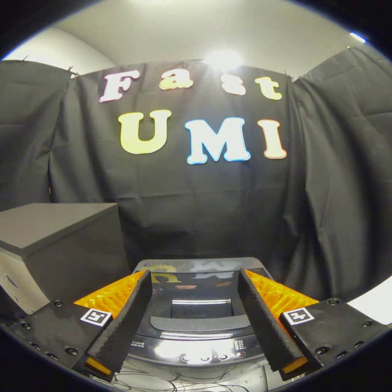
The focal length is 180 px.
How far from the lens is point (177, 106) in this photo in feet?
3.11

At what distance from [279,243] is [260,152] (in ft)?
2.25

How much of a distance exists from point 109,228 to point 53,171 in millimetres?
837

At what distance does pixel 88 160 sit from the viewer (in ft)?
2.88

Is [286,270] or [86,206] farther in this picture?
[286,270]

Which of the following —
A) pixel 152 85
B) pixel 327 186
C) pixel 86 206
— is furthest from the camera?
pixel 152 85

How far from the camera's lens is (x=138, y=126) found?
3.058 feet

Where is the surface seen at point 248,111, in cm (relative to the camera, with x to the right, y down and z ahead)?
(32.4, -61.3, 94.6)

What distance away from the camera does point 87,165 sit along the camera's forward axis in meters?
0.88

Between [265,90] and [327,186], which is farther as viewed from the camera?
[265,90]

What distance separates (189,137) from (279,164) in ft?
1.88

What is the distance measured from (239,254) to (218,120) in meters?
0.93

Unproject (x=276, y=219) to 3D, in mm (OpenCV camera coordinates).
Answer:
(505, 164, 1007)

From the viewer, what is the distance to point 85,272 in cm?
24.4

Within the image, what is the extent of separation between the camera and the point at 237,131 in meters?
0.94

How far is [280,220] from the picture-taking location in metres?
1.02

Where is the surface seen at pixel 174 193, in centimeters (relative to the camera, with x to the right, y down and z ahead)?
(-11.4, -1.5, 95.4)

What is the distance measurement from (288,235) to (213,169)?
723 millimetres

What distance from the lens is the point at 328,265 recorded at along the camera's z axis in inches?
25.36

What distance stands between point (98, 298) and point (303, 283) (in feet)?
3.74

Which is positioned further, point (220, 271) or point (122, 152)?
point (122, 152)

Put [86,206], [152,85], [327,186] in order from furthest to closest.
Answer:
1. [152,85]
2. [327,186]
3. [86,206]

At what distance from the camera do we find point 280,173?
0.97 meters
